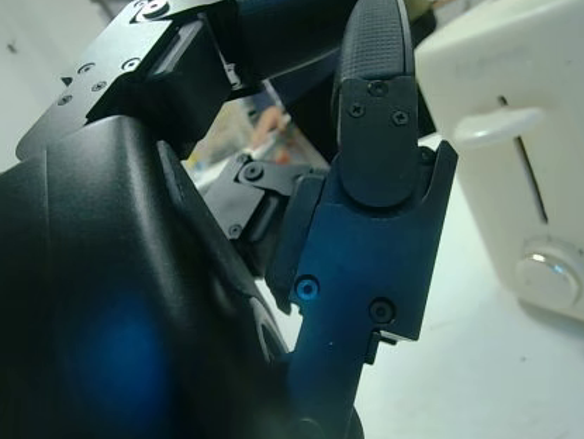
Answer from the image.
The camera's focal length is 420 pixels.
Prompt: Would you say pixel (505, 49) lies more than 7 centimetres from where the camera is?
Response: yes

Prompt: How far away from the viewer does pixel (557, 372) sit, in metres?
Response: 0.214 metres from the camera.

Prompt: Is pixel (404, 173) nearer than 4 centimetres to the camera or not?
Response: no

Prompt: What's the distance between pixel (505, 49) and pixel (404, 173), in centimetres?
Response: approx 12.2 centimetres

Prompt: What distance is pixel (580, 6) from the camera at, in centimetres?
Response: Approximately 14.3 centimetres.

